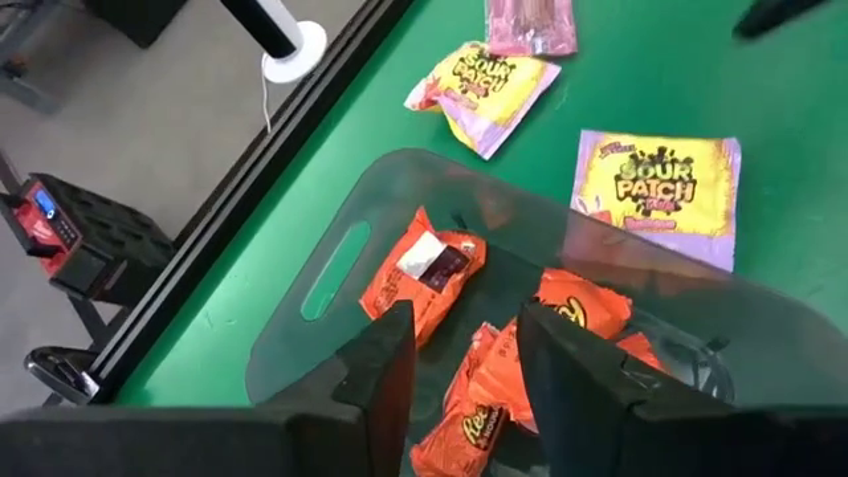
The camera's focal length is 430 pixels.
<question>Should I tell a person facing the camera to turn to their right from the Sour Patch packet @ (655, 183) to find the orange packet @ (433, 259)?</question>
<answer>Yes.</answer>
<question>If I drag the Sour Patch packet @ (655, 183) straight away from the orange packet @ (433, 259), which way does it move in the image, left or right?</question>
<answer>Right.</answer>
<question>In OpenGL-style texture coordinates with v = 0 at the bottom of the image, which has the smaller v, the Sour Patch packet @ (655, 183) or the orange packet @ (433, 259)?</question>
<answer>The orange packet.</answer>
